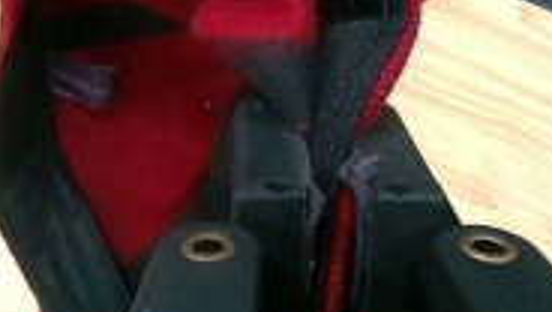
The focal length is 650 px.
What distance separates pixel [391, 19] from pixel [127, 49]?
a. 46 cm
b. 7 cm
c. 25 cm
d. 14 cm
b. 7 cm
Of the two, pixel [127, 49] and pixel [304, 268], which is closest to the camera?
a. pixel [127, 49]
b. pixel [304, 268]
b. pixel [304, 268]
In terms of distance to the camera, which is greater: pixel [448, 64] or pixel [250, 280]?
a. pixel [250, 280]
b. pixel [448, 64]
b. pixel [448, 64]
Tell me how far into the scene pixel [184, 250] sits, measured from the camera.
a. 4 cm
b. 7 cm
b. 7 cm
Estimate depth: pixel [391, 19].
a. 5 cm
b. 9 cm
b. 9 cm
